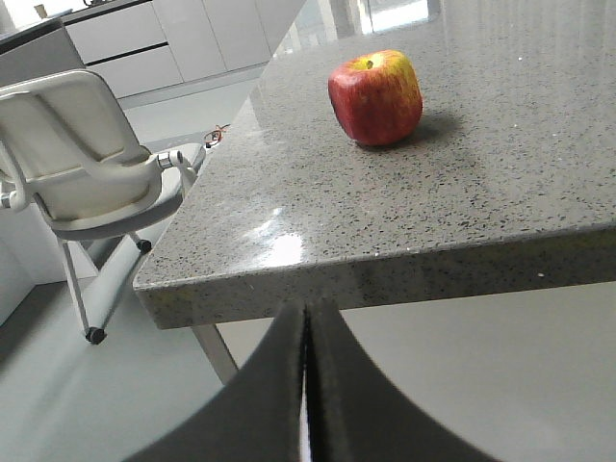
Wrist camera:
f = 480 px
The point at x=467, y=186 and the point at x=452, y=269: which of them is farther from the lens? the point at x=467, y=186
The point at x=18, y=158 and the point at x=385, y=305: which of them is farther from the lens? the point at x=18, y=158
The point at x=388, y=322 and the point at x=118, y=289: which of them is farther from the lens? the point at x=118, y=289
